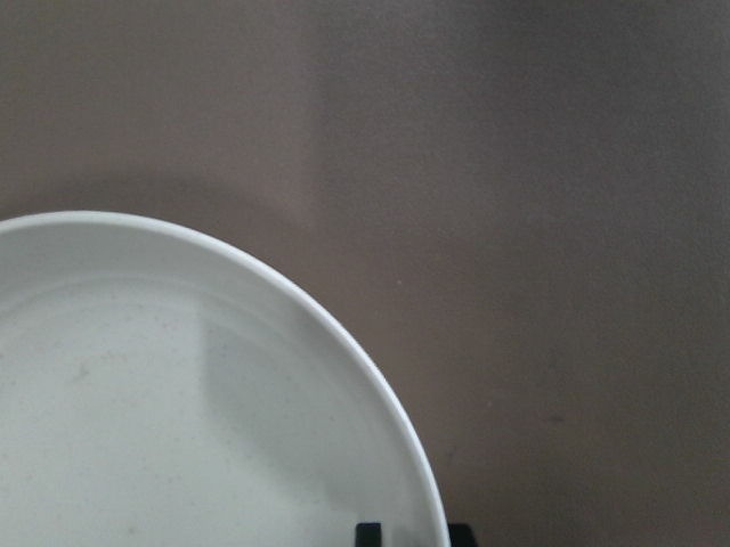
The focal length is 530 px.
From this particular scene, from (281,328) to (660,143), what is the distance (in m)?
0.122

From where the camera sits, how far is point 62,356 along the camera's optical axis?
0.541 ft

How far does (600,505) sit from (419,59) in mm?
144

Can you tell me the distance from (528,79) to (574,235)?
47 millimetres

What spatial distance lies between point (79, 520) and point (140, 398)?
45 mm

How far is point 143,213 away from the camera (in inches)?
6.62

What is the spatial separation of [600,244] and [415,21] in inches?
3.32

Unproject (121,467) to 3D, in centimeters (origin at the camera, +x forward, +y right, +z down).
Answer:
(16.6, -7.7, 6.2)

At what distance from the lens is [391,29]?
0.155 meters

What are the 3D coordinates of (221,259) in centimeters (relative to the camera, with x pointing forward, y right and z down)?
(15.4, -4.2, -0.4)

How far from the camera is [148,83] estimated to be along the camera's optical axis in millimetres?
165

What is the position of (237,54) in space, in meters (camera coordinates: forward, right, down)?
(0.161, -0.039, -0.066)

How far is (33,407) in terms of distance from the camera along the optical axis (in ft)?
0.546

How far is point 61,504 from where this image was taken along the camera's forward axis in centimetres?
16.7

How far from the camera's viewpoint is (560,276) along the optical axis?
15.5 centimetres

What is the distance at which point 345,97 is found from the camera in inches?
6.22

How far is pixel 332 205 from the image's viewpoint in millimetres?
161

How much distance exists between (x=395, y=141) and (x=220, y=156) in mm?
54
